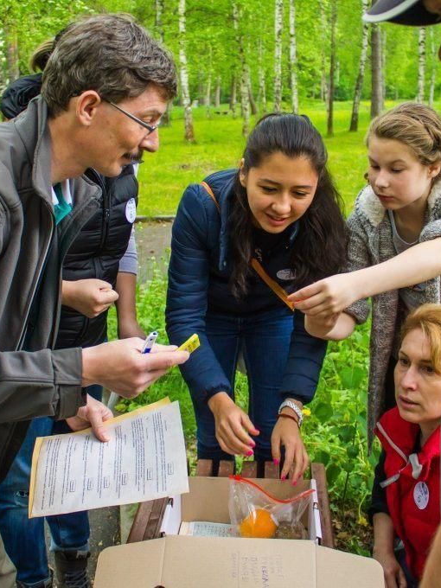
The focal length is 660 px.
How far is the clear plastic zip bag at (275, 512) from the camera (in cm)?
218.9
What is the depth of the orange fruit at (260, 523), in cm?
210.7
